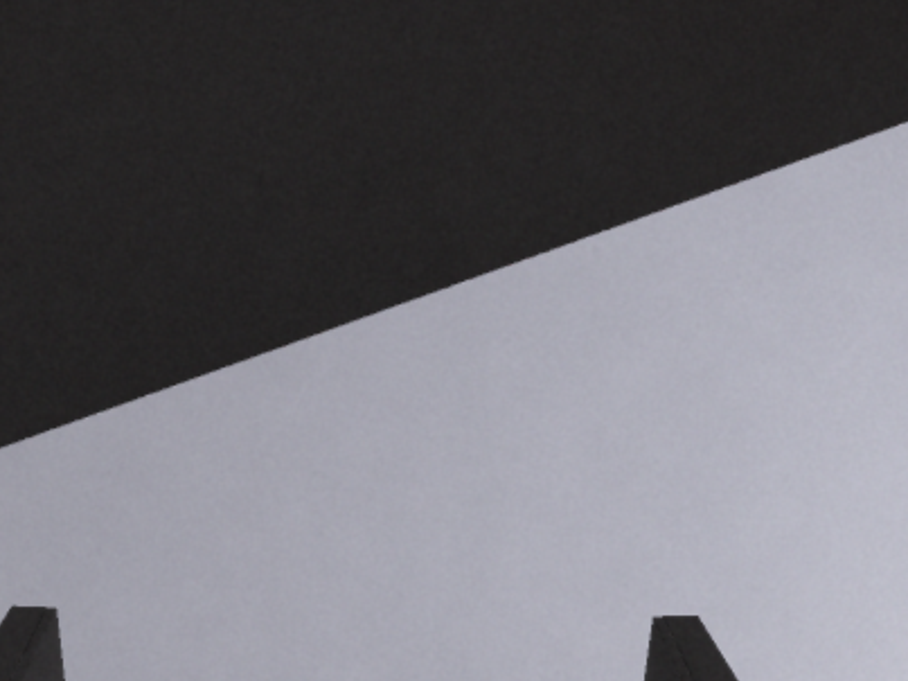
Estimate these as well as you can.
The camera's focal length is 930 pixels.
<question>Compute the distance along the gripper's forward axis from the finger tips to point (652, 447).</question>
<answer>25.8 centimeters</answer>
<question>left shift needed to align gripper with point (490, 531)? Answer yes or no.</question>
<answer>no</answer>
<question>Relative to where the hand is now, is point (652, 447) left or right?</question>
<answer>right</answer>
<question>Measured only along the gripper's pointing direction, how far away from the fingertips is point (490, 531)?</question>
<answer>23.4 centimeters</answer>
